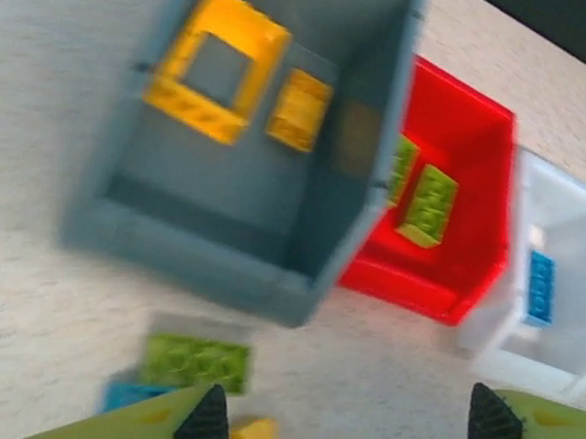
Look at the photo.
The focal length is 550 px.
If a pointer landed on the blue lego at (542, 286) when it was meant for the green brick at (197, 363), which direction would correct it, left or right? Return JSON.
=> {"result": "left"}
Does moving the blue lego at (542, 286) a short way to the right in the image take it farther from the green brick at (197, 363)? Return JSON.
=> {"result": "yes"}
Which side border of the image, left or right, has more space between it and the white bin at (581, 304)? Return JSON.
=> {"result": "left"}
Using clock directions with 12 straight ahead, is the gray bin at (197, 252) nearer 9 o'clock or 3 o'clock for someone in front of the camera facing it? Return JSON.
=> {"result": "3 o'clock"}
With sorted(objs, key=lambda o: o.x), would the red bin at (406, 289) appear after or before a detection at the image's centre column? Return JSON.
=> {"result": "after"}
